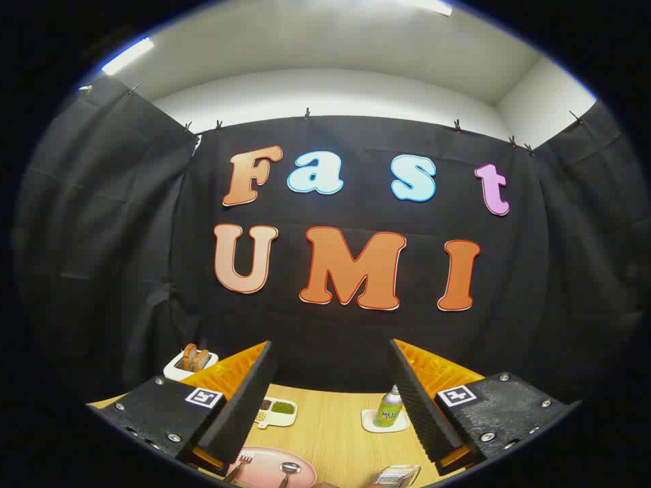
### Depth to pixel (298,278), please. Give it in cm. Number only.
79.0

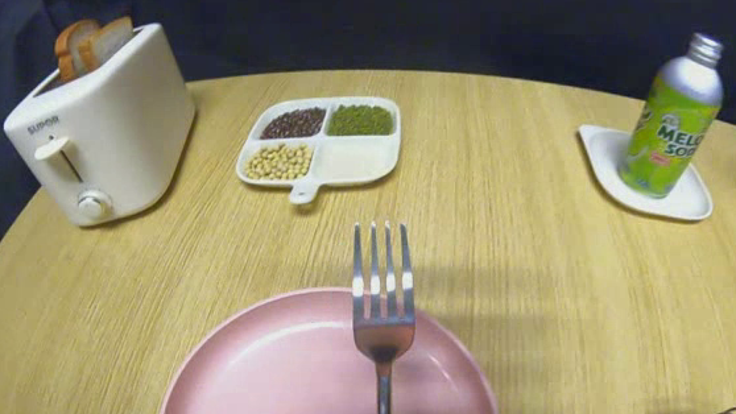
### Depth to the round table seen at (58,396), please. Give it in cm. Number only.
25.7

